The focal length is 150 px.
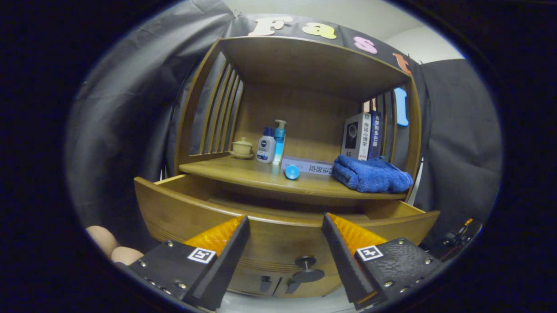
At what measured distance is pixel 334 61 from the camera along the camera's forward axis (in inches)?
13.27

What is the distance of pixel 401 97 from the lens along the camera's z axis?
740 mm

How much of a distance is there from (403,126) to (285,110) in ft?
2.745

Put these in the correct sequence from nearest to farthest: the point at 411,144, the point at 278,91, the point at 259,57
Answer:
the point at 411,144 → the point at 259,57 → the point at 278,91

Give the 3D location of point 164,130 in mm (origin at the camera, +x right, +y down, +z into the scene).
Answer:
(-621, -169, 632)

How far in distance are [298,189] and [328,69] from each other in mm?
437

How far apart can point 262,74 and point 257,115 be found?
202mm

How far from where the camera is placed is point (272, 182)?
28.1 cm

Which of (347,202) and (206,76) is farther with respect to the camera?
(347,202)

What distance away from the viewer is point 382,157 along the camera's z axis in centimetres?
38.5

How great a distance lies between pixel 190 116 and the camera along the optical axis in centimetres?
28.3

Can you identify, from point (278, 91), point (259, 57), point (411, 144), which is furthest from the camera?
point (278, 91)

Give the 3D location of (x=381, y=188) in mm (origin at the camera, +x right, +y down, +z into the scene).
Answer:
(213, 76, 254)

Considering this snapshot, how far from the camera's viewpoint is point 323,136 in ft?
1.996

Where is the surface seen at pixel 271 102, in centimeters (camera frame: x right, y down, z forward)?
(-3.4, -26.8, 61.0)

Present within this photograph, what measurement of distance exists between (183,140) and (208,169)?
0.309ft

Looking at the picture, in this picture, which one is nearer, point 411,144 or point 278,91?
point 411,144

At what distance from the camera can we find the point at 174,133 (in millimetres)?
662

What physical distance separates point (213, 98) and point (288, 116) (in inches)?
12.92

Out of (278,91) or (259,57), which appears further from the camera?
(278,91)

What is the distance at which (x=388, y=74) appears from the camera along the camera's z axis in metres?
0.297

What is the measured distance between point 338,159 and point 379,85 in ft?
1.180

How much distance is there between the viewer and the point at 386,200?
31.4 centimetres
